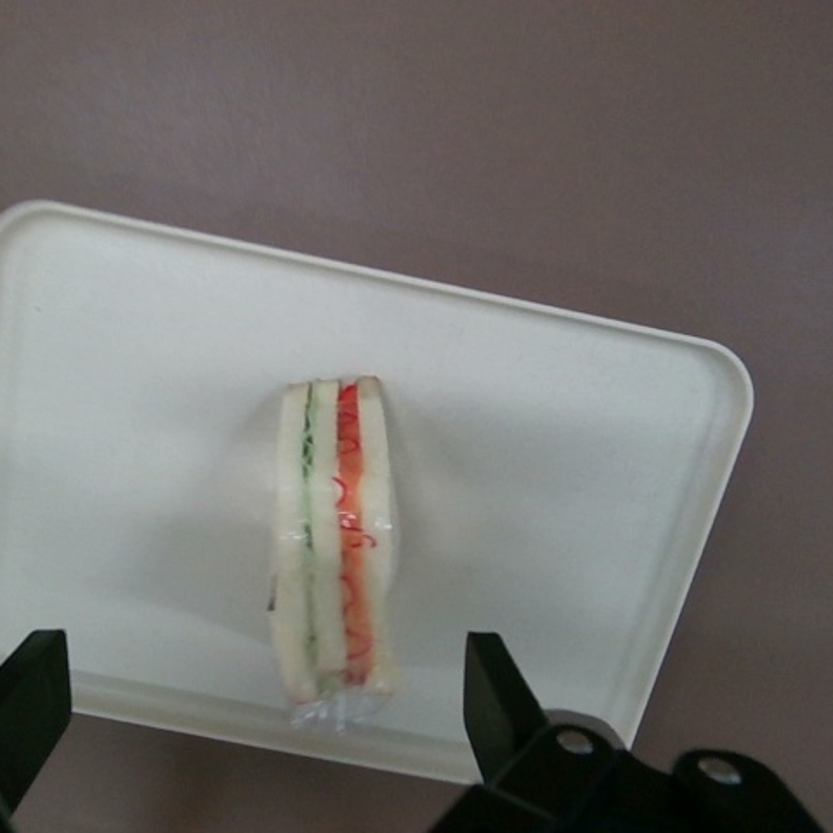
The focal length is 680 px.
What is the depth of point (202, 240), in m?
0.318
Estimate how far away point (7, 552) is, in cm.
35.8
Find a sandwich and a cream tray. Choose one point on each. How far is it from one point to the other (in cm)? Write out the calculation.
Sandwich: at (335, 547), depth ~ 27.4 cm
Cream tray: at (110, 436), depth ~ 34.3 cm
Offset across the image ~ 12.2 cm
Depth offset = 34.3 - 27.4 = 6.9 cm
Total distance = sqrt(offset across the image**2 + depth offset**2) = sqrt(12.2**2 + 6.9**2) = 14.0 cm
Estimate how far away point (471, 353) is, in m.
0.329
